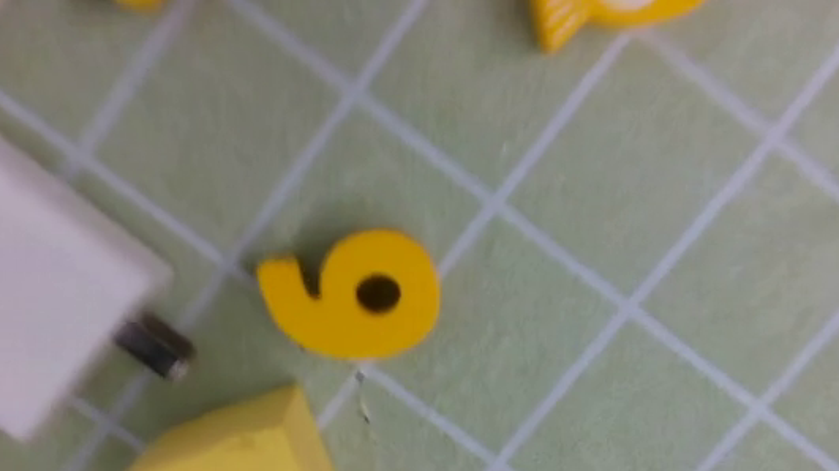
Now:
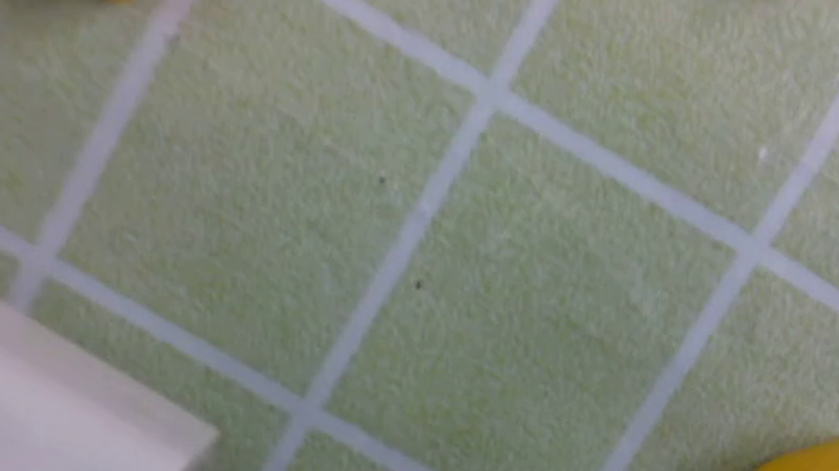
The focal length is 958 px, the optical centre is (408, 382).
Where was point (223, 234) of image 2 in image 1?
[188, 156]
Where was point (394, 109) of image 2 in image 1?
[294, 96]
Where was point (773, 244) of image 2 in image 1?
[502, 205]
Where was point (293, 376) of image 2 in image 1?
[220, 244]
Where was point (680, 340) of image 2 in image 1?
[444, 253]
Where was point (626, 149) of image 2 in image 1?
[425, 138]
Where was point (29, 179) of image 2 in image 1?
[78, 108]
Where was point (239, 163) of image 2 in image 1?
[201, 115]
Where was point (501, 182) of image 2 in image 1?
[352, 147]
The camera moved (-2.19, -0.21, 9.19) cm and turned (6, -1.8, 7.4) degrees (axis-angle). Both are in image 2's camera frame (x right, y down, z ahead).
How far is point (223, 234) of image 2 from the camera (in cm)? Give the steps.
Same point in image 1: (188, 156)
Lens distortion: small
Without the rotation = (188, 156) rotated by (-6, 1.8, -7.4) degrees = (203, 288)
Shift in y = 288 - 234 = 54 px
Pixels from centre = 288 - 382 = -94 px
Depth = (focal length * move down - pixels from centre * move ahead) / shift = (958 * (-0.21) - (-94) * 9.19) / 54 = (-201.18 - (-863.86)) / 54 = 662.68 / 54 = 12.3 cm
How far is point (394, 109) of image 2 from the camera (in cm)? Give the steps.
Same point in image 1: (294, 96)
Lens distortion: small
Without the rotation = (294, 96) rotated by (-6, 1.8, -7.4) degrees = (298, 217)
Shift in y = 217 - 109 = 108 px
Pixels from centre = 217 - 382 = -165 px
Depth = (focal length * move down - pixels from centre * move ahead) / shift = (958 * (-0.21) - (-165) * 9.19) / 108 = (-201.18 - (-1516.35)) / 108 = 1315.17 / 108 = 12.2 cm
